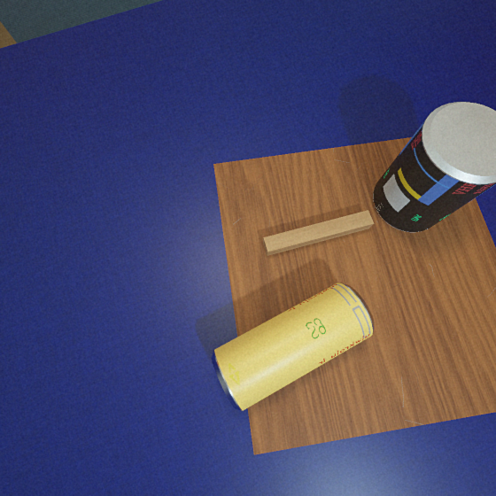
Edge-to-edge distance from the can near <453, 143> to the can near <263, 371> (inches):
3.6 inches
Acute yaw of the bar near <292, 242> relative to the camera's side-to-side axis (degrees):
15°
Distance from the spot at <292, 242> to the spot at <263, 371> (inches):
5.0 inches
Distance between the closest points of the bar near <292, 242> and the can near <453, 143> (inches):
0.5 inches
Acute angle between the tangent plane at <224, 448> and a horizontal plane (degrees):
0°
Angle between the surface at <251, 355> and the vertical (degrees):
72°
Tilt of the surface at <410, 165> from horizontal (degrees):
90°
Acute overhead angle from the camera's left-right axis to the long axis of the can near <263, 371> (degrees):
28°
